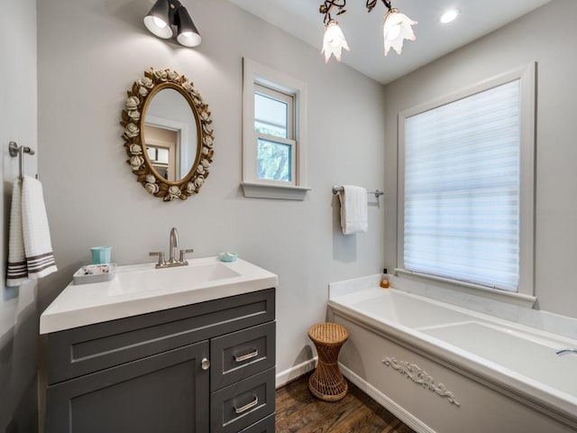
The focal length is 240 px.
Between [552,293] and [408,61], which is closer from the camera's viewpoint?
[552,293]

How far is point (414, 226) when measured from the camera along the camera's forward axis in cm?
235

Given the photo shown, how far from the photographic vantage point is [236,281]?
1.03m

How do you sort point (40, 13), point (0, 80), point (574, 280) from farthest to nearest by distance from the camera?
point (574, 280) → point (40, 13) → point (0, 80)

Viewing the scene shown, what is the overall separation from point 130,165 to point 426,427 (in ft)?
7.46

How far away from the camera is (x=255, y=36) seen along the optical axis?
1.71 metres

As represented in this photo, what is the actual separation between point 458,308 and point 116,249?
98.6 inches

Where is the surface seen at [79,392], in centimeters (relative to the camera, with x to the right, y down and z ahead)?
(-66, 56, 75)

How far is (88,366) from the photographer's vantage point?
0.76m

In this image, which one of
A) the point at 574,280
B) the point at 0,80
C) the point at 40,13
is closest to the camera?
the point at 0,80

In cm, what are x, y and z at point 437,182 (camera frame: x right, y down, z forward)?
(136, -31, 216)

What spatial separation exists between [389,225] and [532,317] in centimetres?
125

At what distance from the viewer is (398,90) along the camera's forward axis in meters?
2.48

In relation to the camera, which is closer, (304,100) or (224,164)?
(224,164)

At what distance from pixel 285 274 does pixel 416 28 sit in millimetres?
2155

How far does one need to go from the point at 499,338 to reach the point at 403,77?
2436mm

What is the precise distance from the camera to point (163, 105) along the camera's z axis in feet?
4.46

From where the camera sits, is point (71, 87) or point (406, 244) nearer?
point (71, 87)

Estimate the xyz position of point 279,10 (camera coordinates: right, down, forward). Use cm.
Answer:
(-6, -143, 164)

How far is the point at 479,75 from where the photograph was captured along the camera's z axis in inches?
74.9

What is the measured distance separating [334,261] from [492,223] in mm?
1255

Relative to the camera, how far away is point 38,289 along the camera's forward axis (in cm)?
109

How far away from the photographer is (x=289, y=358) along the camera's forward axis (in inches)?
73.6
